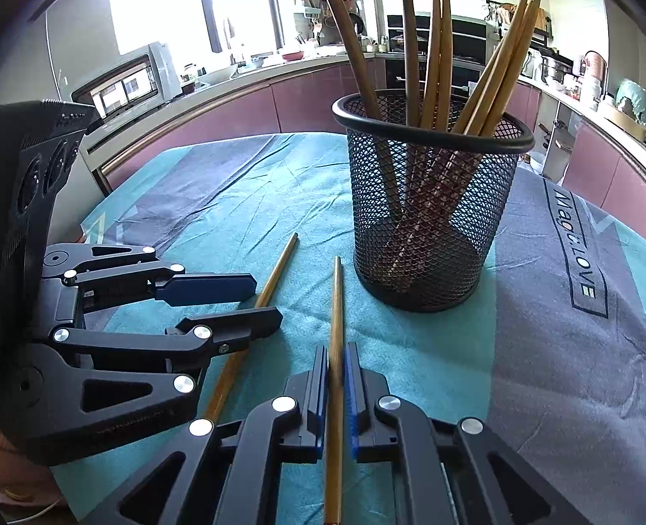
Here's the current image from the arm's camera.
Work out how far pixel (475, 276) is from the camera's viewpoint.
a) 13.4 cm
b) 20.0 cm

a

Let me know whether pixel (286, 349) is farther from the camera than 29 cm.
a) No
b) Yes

a

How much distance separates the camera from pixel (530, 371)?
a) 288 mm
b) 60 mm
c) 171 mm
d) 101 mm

d

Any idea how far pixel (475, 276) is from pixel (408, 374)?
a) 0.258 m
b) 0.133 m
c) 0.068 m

c

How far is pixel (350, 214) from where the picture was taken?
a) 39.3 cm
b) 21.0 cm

b

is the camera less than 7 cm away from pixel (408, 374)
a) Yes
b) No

b

